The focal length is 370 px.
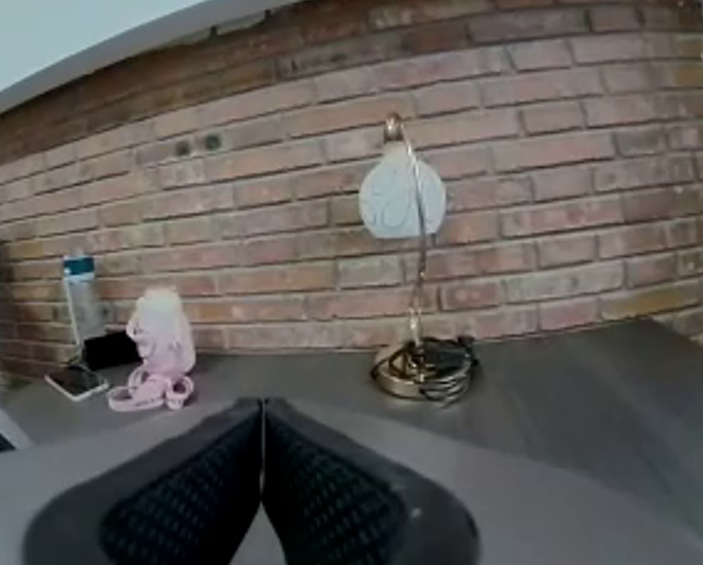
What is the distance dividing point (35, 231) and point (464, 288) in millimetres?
1045

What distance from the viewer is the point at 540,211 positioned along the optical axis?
2.150 feet

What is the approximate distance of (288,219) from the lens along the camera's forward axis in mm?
697

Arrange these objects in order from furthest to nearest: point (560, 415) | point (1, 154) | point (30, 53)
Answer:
point (1, 154) > point (30, 53) > point (560, 415)

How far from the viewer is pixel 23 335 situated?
0.841 m

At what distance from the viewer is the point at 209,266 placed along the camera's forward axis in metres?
0.732

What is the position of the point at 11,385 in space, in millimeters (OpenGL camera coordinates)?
(-1052, -381, -891)

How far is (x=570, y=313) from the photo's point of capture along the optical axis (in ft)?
2.257

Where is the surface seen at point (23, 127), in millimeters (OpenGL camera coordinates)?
(-876, 398, -706)

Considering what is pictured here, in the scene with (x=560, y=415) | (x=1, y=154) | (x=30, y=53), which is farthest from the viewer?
(x=1, y=154)

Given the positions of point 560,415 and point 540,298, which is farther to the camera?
point 540,298

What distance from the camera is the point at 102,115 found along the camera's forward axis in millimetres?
682

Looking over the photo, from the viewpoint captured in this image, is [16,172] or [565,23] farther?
[16,172]

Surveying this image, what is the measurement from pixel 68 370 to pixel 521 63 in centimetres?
106.5

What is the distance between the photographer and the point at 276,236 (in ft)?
2.317

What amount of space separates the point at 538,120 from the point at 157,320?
77.2 centimetres

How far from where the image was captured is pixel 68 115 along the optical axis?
0.689 metres

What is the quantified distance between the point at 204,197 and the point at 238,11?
0.374 meters

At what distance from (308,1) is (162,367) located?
0.752m

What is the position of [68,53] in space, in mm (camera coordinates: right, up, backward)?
(-561, 455, -523)

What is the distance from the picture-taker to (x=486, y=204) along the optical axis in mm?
661

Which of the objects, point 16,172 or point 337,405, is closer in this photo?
point 337,405

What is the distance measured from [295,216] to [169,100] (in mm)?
378
